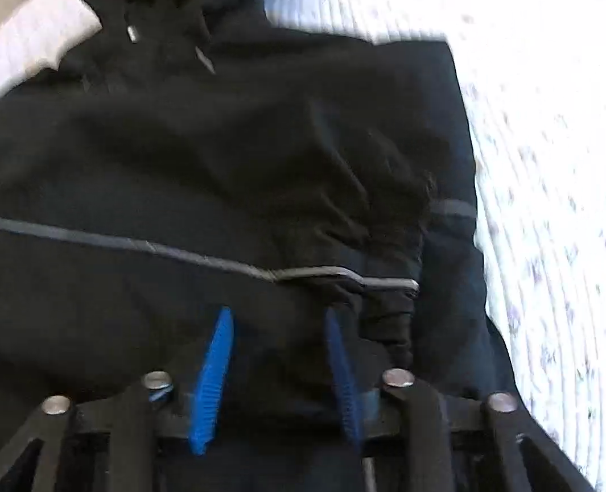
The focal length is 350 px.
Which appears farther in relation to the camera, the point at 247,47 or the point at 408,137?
the point at 247,47

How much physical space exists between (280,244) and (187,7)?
0.281 meters

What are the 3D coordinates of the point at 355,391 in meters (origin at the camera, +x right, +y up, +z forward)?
(0.013, -0.035, 0.079)

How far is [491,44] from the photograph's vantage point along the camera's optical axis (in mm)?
283

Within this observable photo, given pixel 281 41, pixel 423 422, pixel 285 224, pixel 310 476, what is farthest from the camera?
pixel 281 41

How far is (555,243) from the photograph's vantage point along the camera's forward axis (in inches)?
7.16

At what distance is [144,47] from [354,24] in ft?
0.679

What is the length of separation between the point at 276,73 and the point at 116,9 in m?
0.253

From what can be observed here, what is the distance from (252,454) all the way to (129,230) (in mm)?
122

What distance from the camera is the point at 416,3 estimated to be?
32.5 centimetres

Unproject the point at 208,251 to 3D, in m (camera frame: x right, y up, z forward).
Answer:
(-0.045, -0.003, 0.163)

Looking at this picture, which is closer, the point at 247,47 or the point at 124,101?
the point at 124,101

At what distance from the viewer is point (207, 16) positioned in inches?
10.41

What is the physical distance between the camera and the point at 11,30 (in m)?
0.469

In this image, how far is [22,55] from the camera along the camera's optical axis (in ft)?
1.223

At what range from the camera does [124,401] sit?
0.068m

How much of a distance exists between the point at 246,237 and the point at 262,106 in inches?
3.05

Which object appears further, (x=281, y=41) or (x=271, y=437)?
(x=281, y=41)

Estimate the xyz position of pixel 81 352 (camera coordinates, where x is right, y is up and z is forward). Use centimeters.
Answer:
(-10.2, -5.2, 13.5)

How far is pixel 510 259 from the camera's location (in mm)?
181

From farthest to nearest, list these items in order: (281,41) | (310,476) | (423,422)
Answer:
(281,41) → (310,476) → (423,422)

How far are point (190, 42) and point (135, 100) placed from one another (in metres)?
0.098

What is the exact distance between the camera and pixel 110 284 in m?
0.151
